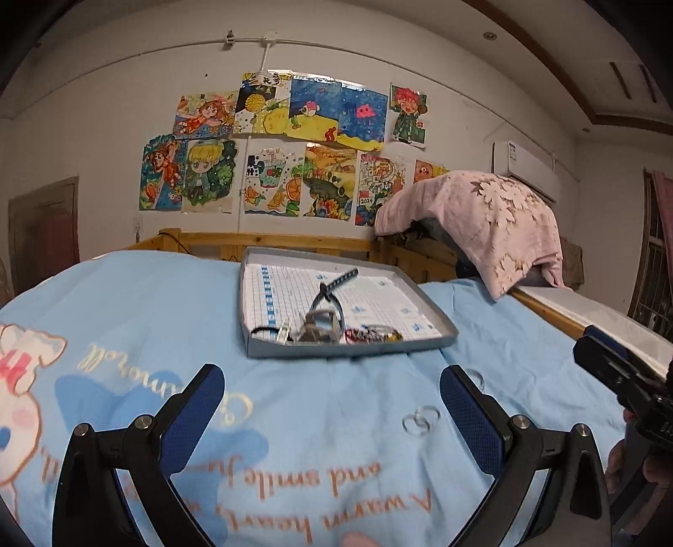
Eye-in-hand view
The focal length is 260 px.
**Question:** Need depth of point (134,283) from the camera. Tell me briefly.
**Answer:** I'd estimate 29.2 cm.

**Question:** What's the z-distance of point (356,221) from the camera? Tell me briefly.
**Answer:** I'd estimate 126.2 cm.

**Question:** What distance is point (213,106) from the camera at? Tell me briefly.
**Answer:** Maybe 89.0 cm.

